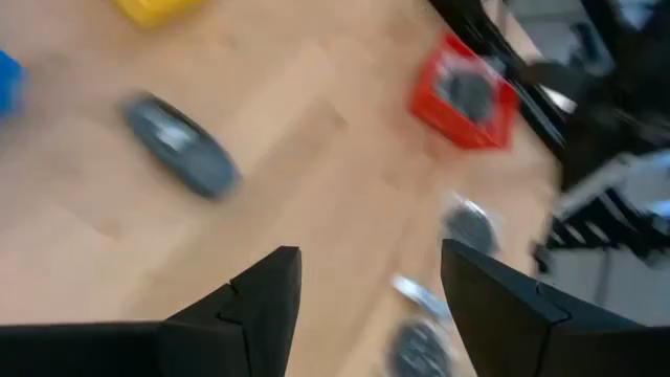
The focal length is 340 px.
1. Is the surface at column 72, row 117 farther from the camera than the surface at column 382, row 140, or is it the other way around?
the surface at column 382, row 140
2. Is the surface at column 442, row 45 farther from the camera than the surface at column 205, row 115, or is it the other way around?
the surface at column 442, row 45
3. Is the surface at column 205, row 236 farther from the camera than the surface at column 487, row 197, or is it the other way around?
the surface at column 487, row 197
